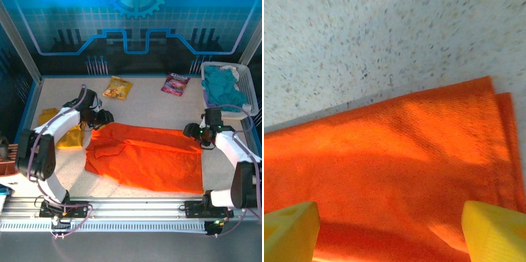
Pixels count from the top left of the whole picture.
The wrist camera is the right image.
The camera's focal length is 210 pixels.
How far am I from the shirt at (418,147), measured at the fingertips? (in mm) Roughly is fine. Estimated at 62 millimeters.
